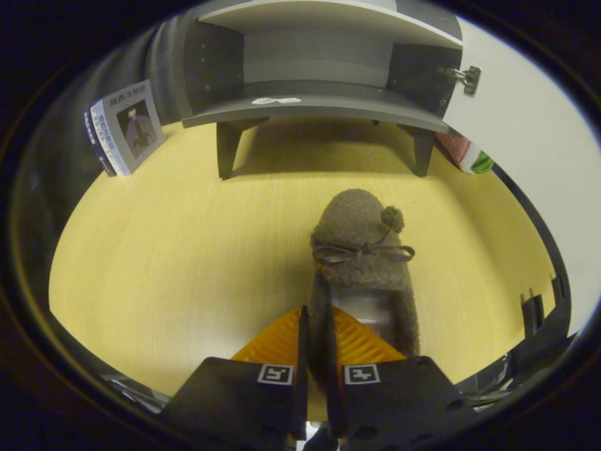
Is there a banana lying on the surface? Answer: No, there isn't.
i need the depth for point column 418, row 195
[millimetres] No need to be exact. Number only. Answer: 284
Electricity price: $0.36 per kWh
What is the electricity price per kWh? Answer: The electricity price is $0.36 per kWh.
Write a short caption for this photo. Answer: A robot gripper reaches for a fuzzy slip-on in front of a small dark cabinet.
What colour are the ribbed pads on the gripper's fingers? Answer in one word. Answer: Orange
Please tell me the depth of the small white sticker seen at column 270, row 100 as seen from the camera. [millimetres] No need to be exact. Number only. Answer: 212
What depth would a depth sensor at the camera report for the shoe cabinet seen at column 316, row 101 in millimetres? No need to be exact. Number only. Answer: 209
